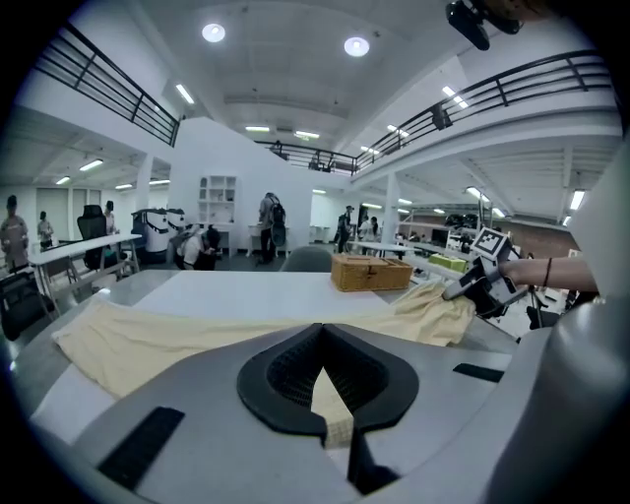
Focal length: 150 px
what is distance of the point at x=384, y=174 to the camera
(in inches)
about 137.9 in

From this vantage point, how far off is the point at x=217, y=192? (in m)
about 3.075 m

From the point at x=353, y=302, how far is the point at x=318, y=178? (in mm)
about 5629 mm

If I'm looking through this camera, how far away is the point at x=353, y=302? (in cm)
about 42.7 cm

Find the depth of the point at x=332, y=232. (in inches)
about 261.1 in

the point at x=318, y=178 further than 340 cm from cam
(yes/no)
yes

